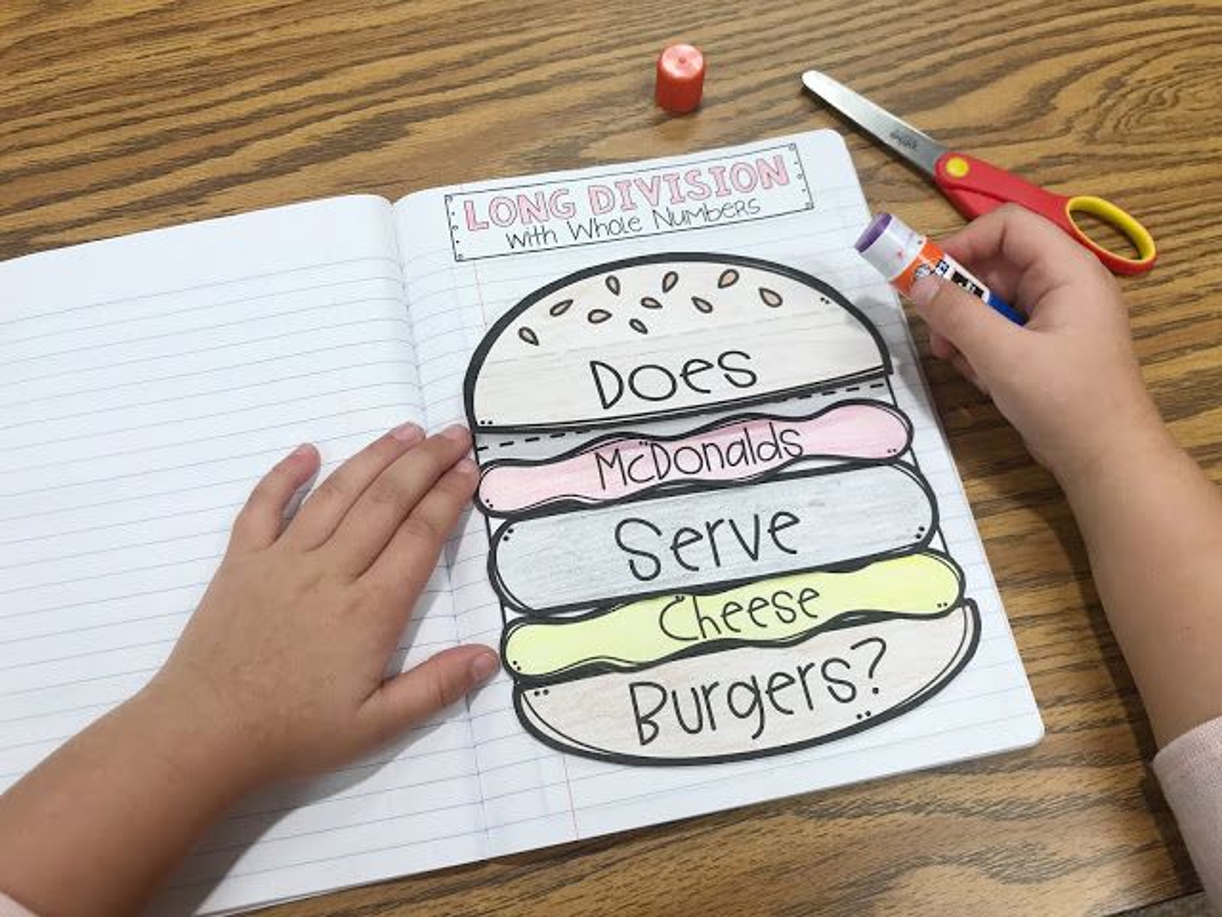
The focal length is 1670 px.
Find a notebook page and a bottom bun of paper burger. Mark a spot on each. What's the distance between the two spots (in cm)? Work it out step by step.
Notebook page: pixel (676, 791), depth ≈ 57.5 cm
Bottom bun of paper burger: pixel (755, 692), depth ≈ 58.6 cm
Offset across the image ≈ 4.3 cm
Depth offset = 58.6 - 57.5 = 1.1 cm
Straight-line distance = √(offset across the image² + depth offset²) = √(4.3² + 1.1²) = 4.4 cm
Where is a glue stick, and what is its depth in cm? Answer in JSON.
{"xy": [921, 262], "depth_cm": 61.2}
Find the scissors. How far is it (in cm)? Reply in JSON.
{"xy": [986, 178], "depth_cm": 65.6}
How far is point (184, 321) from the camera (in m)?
0.64
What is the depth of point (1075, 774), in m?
0.58
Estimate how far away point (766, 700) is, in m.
0.58
